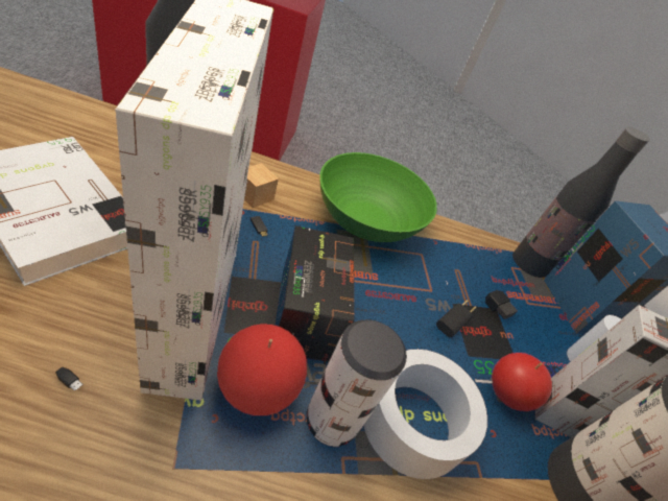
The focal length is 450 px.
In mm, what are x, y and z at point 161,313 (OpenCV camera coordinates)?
(-124, 45, 321)

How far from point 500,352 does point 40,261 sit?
1.704 ft

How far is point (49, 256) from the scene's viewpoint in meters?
0.45

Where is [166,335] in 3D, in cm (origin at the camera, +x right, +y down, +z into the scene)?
(-12.7, 6.5, 34.0)

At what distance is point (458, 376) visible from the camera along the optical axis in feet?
1.47

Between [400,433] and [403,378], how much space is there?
0.08m

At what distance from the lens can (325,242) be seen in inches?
19.24

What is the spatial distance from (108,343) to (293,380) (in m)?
0.19

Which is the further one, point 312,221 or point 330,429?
point 312,221

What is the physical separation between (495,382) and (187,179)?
1.302ft

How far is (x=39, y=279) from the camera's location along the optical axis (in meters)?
0.46

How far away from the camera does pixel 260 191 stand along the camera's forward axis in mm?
603

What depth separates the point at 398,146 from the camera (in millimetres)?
2699

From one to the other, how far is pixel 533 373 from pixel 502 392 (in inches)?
1.52

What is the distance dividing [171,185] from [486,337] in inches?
17.63

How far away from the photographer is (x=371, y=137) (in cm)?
269.3

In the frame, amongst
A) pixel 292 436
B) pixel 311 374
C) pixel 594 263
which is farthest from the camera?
pixel 594 263

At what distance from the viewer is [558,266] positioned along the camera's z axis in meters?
0.64

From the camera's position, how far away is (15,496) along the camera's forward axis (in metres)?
0.33

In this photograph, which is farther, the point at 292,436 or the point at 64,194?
the point at 64,194

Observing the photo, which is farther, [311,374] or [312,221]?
[312,221]

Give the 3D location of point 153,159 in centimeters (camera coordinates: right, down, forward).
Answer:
(-9.2, -4.7, 22.9)

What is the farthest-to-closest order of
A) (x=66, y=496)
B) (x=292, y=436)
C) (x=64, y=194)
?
(x=64, y=194) > (x=292, y=436) > (x=66, y=496)
